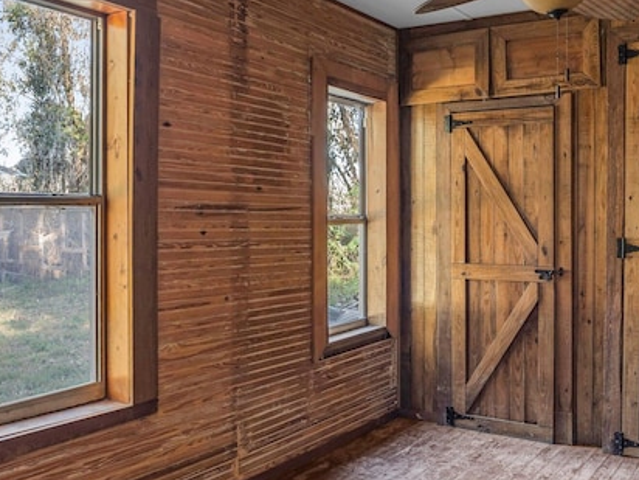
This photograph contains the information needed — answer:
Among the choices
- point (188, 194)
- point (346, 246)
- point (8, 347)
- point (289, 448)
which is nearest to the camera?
point (8, 347)

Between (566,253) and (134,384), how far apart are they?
291cm

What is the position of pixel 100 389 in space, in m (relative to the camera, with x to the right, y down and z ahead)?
(-0.96, 0.65, 3.20)

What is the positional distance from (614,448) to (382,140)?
2537 mm

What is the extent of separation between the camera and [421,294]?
5304mm

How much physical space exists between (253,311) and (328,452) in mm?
1184

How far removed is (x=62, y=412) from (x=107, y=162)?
1.07m

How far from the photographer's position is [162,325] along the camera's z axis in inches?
131

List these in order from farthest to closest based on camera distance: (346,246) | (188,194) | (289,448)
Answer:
(346,246) > (289,448) > (188,194)

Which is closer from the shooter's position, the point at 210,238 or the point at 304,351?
the point at 210,238

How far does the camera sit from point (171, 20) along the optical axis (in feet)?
11.2

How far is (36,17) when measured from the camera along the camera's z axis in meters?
2.96

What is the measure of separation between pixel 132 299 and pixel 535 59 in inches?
122

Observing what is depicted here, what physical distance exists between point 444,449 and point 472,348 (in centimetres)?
81

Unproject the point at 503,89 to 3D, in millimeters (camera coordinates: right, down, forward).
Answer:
(1229, -1003, 4906)

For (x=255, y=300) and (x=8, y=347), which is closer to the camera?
(x=8, y=347)

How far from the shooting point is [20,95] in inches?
113

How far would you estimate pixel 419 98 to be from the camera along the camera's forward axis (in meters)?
5.25

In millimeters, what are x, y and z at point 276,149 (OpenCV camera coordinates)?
(-236, -499, 4106)

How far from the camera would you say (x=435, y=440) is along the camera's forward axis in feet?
15.7

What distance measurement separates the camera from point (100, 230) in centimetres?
321

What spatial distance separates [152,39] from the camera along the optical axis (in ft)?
10.7

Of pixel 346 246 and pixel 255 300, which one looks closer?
pixel 255 300
